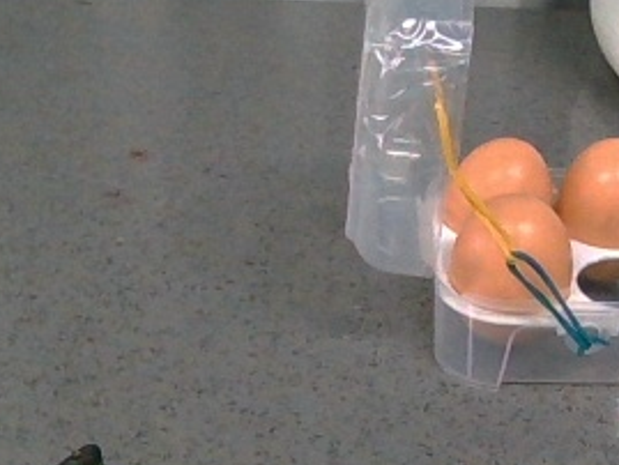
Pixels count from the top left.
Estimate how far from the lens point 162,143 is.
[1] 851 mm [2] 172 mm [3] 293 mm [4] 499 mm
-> 4
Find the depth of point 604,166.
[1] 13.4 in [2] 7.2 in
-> 1
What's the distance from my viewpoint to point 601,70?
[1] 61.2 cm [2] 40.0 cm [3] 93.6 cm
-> 1
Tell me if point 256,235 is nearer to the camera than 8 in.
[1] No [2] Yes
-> 1
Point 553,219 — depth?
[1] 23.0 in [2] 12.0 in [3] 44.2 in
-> 2
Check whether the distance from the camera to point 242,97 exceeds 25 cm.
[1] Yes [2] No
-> 1
